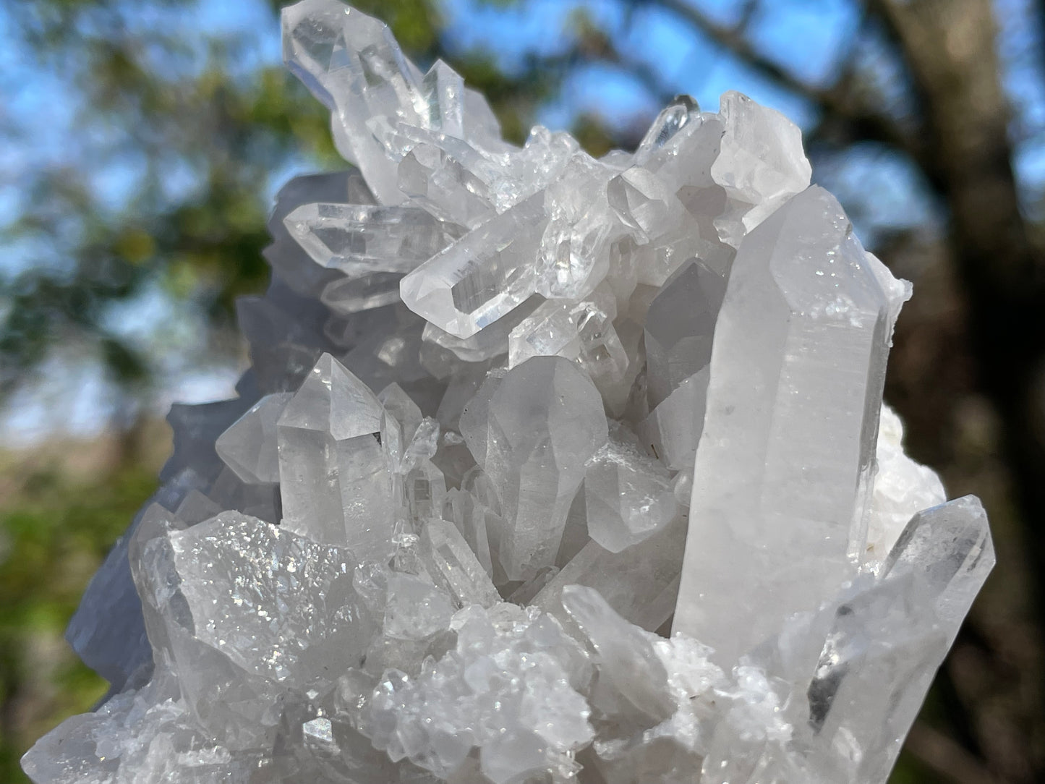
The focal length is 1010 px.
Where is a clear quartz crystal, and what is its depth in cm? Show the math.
Location: (786, 429)
Edge pixels: (740, 654), (824, 190)
Span in the image = √((824 − 740)² + (654 − 190)²) = 472 px
Physical span ≈ 4.2 cm
Distance from the camera = focal length × physical span ÷ span in the image = 1010 × 4.2 ÷ 472 = 9.0 cm
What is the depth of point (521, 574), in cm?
10.4
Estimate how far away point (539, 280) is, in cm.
10.6
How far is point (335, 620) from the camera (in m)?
0.092
